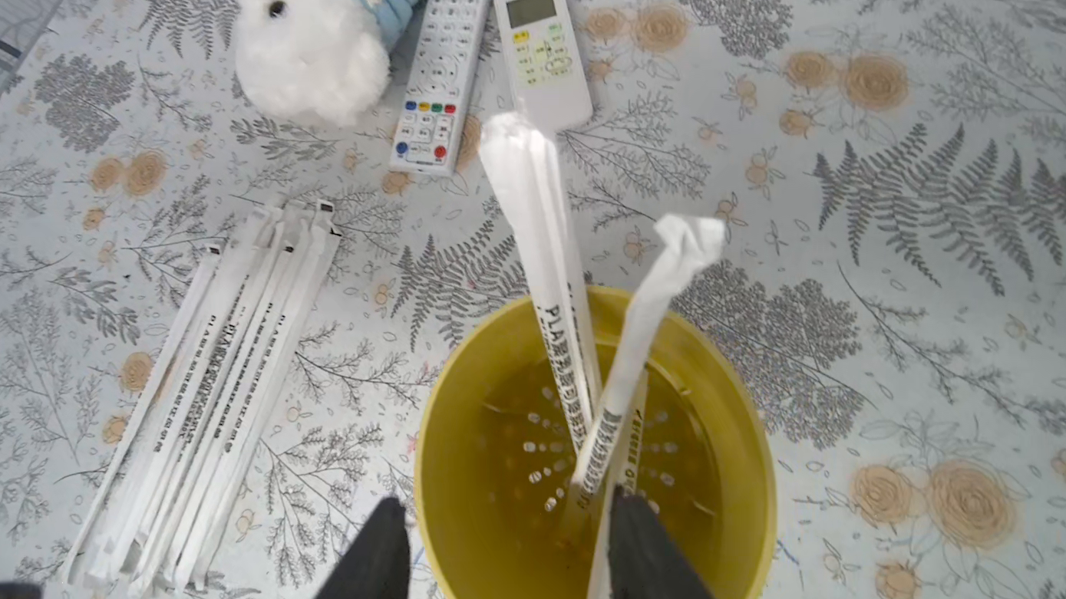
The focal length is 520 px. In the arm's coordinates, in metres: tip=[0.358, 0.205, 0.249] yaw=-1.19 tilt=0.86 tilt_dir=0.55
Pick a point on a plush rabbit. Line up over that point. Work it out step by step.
Plush rabbit: pixel (331, 9)
Going straight down, the gripper lands at: (573, 484)
Error right in the picture: about -0.151 m
Error up in the picture: about 0.264 m
Picture right, in the arm's axes = (cos(yaw), sin(yaw)) = (cos(-1.19), sin(-1.19)) = (0.372, -0.928)
Picture up, in the arm's axes = (-sin(yaw), cos(yaw)) = (0.928, 0.372)
Move = error right * picture right + error up * picture up = -0.151 * (0.372, -0.928) + 0.264 * (0.928, 0.372) = (0.189, 0.238) m
New position = tip + move = (0.358, 0.205) + (0.189, 0.238) = (0.547, 0.443) m
Distance to move = sqrt(0.189^2 + 0.238^2) = 0.304 m
Already lined up (within 0.02 m)? 0.304 >= 0.02, so no
